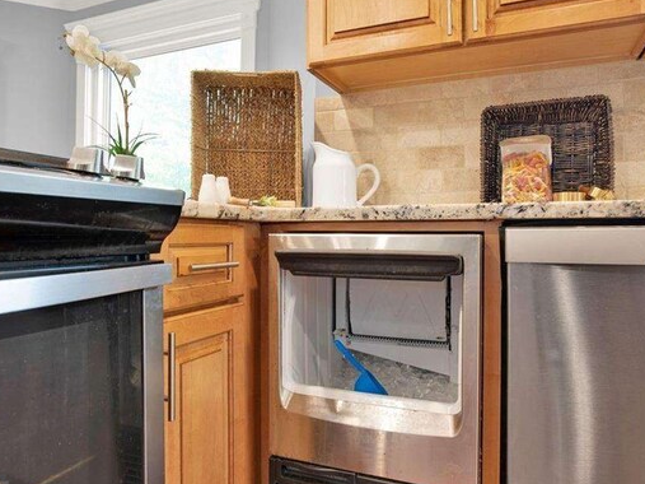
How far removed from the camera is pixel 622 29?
1202mm

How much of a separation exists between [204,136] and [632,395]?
156 cm

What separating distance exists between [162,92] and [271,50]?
857mm

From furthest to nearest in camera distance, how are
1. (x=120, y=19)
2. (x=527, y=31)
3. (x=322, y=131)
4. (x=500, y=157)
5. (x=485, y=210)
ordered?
1. (x=120, y=19)
2. (x=322, y=131)
3. (x=500, y=157)
4. (x=527, y=31)
5. (x=485, y=210)

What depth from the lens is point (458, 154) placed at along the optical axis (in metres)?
1.61

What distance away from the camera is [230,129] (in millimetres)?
1746

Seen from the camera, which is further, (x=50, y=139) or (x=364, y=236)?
(x=50, y=139)

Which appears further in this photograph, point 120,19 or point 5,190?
point 120,19

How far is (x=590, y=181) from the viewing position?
4.65 ft

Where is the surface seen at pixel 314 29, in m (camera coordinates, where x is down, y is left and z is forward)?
(-0.71, 0.02, 1.46)

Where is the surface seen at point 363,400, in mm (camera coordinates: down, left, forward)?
(395, -102, 1098)

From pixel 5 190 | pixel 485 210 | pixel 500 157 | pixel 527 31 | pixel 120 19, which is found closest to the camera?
pixel 5 190

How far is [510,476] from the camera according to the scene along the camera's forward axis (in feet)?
3.12

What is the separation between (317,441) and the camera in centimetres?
113

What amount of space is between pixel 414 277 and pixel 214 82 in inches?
46.4

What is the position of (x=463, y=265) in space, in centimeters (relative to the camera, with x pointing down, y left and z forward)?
(5, -32, 100)

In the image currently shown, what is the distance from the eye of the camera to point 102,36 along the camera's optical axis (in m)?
2.60

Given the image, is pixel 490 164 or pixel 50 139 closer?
pixel 490 164

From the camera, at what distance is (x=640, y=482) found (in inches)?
33.7

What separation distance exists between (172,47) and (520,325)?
231 cm

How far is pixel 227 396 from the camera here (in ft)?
3.62

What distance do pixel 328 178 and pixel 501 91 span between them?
702mm

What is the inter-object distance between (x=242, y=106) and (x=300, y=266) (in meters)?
0.90
